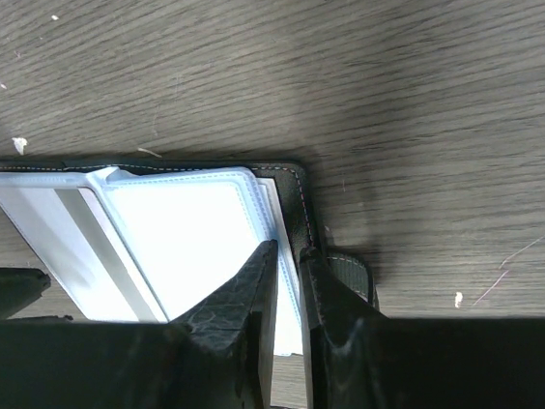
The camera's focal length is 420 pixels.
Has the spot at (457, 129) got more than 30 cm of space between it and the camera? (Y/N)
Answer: N.
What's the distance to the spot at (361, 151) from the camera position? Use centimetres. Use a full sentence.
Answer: The z-distance from the camera to the spot at (361, 151) is 12 cm.
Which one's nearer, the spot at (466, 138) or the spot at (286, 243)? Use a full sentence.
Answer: From the camera's viewpoint, the closer of the spot at (466, 138) and the spot at (286, 243) is the spot at (466, 138).
